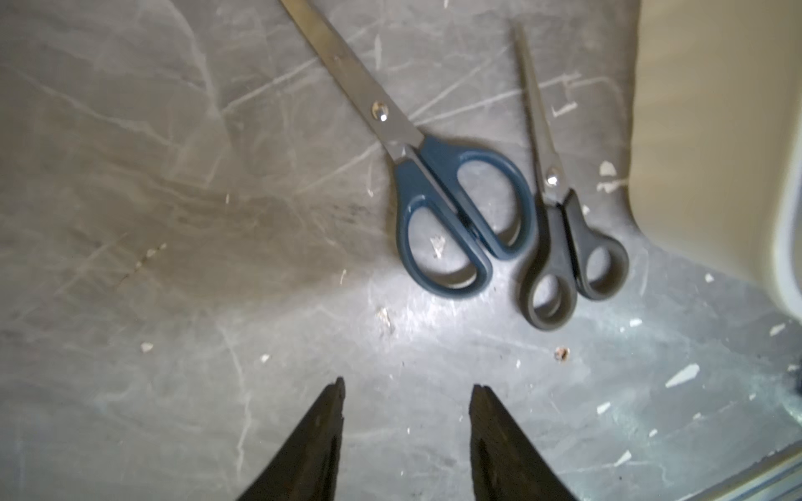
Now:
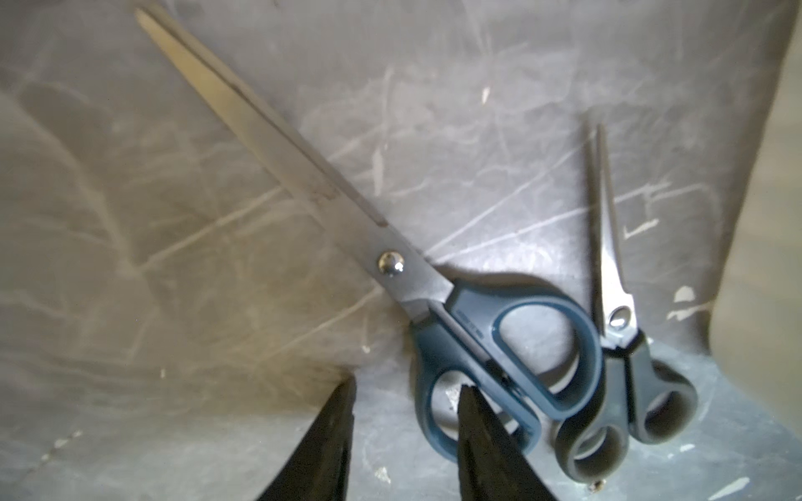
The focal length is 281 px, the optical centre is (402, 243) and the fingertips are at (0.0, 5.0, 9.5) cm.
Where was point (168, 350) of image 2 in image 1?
[233, 179]
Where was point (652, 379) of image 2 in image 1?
[587, 235]
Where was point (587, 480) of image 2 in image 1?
[549, 331]
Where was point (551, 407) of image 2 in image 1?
[502, 251]
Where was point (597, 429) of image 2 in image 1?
[548, 277]
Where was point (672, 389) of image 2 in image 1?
[605, 245]
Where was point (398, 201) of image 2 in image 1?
[392, 74]
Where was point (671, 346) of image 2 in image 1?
[604, 216]
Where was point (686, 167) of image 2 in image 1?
[591, 63]
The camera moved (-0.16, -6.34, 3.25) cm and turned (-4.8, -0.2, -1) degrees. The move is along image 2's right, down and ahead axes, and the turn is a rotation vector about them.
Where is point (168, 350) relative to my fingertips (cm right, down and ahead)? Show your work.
Match in image 1: (233, 179)
Lens distortion: small
Without the rotation = (233, 179) rotated by (4.8, 0.2, 1) degrees = (232, 151)
Shift in y = 151 - 350 = -199 px
Pixels from centre = 151 - 243 = -92 px
Depth = (focal length × move down - pixels from centre × move ahead) / shift = (281 × (-6.34) - (-92) × 3.25) / (-199) = (-1781.54 - (-299)) / (-199) = -1482.54 / (-199) = 7.4 cm
Right of the camera = (x - centre x) × depth / focal length = (168 - 402) × 7.4 / 281 = -6.2 cm
Down from the camera = (y - centre y) × depth / focal length = (350 - 243) × 7.4 / 281 = 2.8 cm
From the fingertips = (right, down, depth) - fingertips = (-6.2, 2.8, 7.4) - (0.0, 5.0, 9.5) = (-6.2, -2.2, -2.1) cm
Between the fingers? no
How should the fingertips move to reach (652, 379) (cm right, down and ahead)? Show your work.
Match in image 1: (587, 235)
Lens distortion: small
Without the rotation = (587, 235) rotated by (4.8, 0.2, 1) degrees = (590, 215)
Shift in y = 215 - 379 = -164 px
Pixels from centre = 215 - 243 = -28 px
Depth = (focal length × move down - pixels from centre × move ahead) / shift = (281 × (-6.34) - (-28) × 3.25) / (-164) = (-1781.54 - (-91)) / (-164) = -1690.54 / (-164) = 10.3 cm
Right of the camera ≈ 9.2 cm
Down from the camera ≈ 4.7 cm
From the fingertips = (right, down, depth) - fingertips = (9.2, 4.7, 10.3) - (0.0, 5.0, 9.5) = (9.2, -0.3, 0.8) cm
Between the fingers? no
